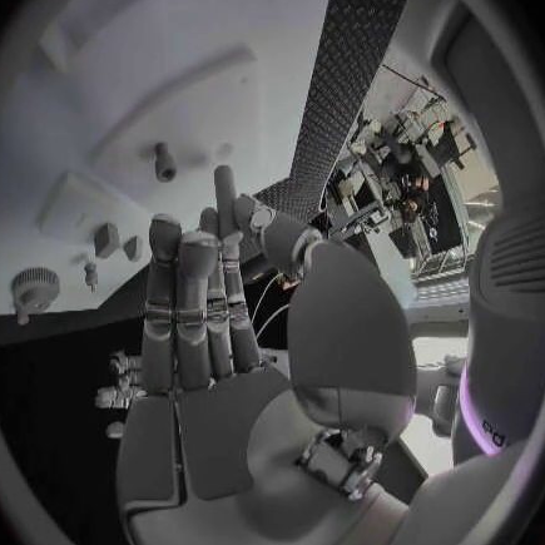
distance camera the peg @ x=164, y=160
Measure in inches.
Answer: 3.2 inches
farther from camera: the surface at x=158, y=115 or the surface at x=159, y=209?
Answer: The surface at x=159, y=209
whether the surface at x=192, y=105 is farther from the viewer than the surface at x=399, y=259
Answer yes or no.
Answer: No
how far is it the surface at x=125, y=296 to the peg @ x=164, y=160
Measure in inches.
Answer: 11.6 inches
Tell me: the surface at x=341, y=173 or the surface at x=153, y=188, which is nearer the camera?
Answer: The surface at x=153, y=188
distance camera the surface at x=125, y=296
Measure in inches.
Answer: 9.9 inches
